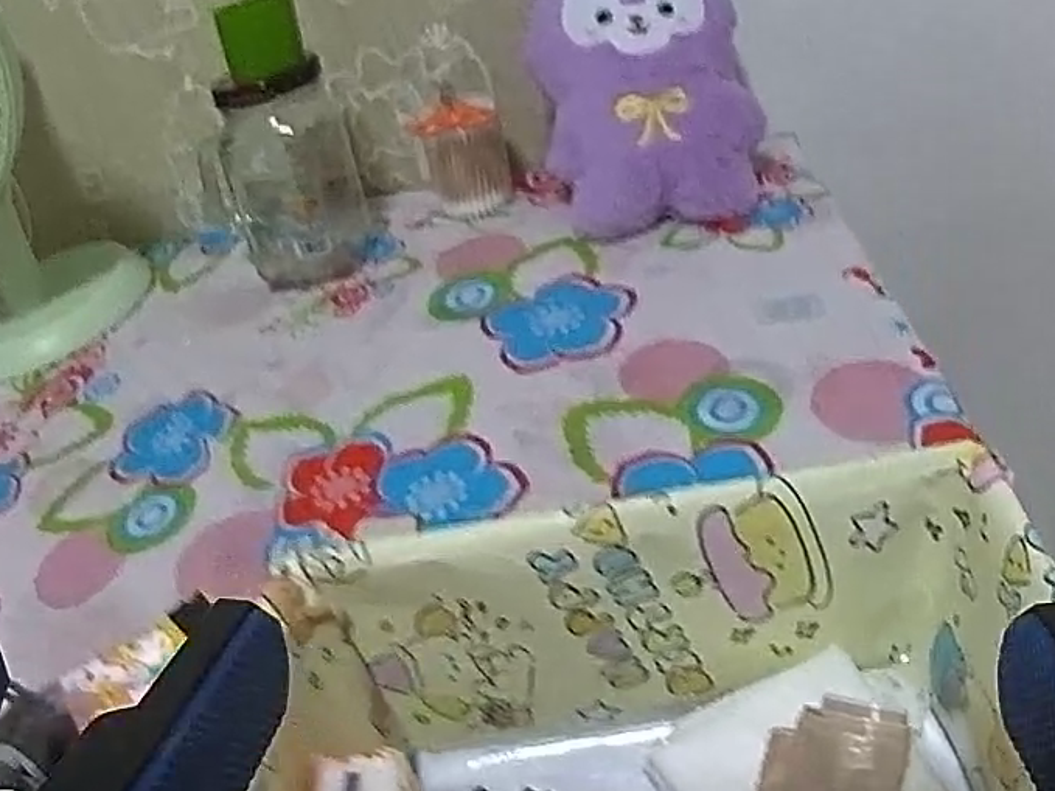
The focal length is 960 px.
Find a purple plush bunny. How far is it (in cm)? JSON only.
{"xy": [661, 123], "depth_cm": 57.2}
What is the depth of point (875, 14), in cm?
68.8
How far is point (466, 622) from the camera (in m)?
0.252
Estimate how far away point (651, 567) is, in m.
0.249
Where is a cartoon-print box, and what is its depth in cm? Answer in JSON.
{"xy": [644, 606], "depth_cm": 25.5}
